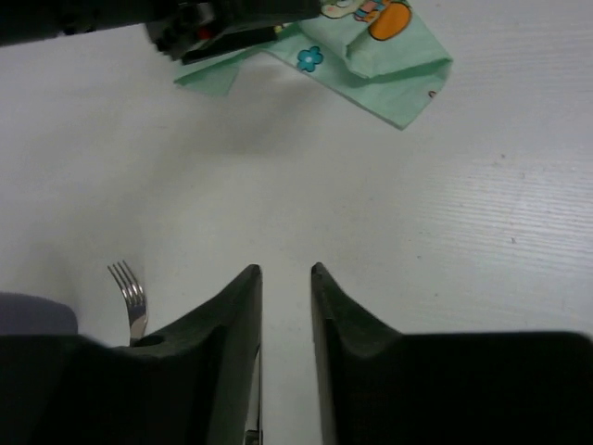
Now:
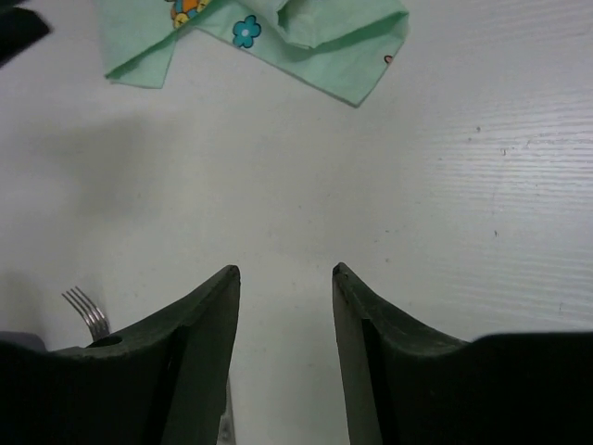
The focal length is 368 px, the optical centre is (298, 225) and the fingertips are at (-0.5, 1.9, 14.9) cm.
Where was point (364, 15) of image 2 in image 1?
[416, 57]
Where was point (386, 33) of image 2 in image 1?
[432, 74]
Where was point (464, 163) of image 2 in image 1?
[489, 182]
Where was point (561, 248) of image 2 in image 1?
[565, 256]
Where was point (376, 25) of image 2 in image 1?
[424, 66]
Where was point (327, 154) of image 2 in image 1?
[372, 165]
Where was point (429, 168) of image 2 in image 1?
[459, 184]
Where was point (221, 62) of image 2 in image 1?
[284, 81]
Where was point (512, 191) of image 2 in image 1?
[528, 207]
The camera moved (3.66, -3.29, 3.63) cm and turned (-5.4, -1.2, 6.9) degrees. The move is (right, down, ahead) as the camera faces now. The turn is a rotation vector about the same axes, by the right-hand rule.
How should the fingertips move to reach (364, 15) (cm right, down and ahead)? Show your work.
Match in image 1: (416, 57)
Lens distortion: small
With the camera's turn undone = (416, 57) rotated by (5.4, 1.2, -6.9) degrees = (406, -3)
Disparity in x = 406 - 364 = 42 px
Pixels from centre = 406 - 298 = 108 px
Depth = (focal length · move right - pixels from centre · move ahead) / disparity = (368 · 3.66 - 108 · 3.63) / 42 = (1346.88 - 392.04) / 42 = 954.84 / 42 = 22.7 cm
Right of the camera ≈ 4.2 cm
Down from the camera ≈ -13.1 cm
From the fingertips = (right, down, depth) - fingertips = (4.2, -13.1, 22.7) - (-0.5, 1.9, 14.9) = (4.7, -15.0, 7.8) cm
Between the fingers? no
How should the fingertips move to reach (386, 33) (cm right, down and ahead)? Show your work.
Match in image 1: (432, 74)
Lens distortion: small
With the camera's turn undone = (432, 74) rotated by (5.4, 1.2, -6.9) degrees = (425, 14)
Disparity in x = 425 - 386 = 39 px
Pixels from centre = 425 - 298 = 127 px
Depth = (focal length · move right - pixels from centre · move ahead) / disparity = (368 · 3.66 - 127 · 3.63) / 39 = (1346.88 - 461.01) / 39 = 885.87 / 39 = 22.7 cm
Right of the camera ≈ 5.6 cm
Down from the camera ≈ -11.9 cm
From the fingertips = (right, down, depth) - fingertips = (5.6, -11.9, 22.7) - (-0.5, 1.9, 14.9) = (6.1, -13.8, 7.8) cm
Between the fingers? no
